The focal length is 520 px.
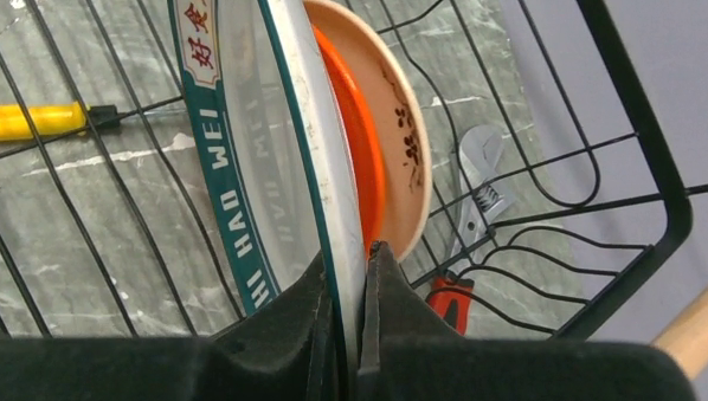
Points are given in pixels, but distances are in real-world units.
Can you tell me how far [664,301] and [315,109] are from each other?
37.5 cm

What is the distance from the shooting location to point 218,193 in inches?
10.48

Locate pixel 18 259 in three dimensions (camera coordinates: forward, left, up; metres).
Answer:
(0.279, 0.178, -0.031)

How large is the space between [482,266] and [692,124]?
17.2 centimetres

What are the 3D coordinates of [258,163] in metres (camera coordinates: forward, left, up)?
(0.230, 0.042, 0.016)

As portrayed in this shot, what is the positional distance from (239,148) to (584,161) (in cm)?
29.2

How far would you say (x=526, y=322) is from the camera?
40.4 cm

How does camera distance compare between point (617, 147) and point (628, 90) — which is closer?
point (628, 90)

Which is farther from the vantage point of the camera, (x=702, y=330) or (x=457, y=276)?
(x=457, y=276)

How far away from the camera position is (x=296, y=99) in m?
0.103

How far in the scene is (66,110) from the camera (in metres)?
0.284

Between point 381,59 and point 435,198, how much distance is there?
17.8 centimetres

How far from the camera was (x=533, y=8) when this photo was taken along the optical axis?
1.378 ft

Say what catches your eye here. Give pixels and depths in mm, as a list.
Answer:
- orange-red underside (364,137): 216 mm
- red-handled wrench (451,297): 364 mm

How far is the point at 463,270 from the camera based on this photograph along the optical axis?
14.84 inches

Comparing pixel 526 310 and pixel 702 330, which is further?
pixel 526 310

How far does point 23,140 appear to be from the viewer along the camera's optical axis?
0.286 m

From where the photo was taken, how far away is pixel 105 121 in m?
0.293
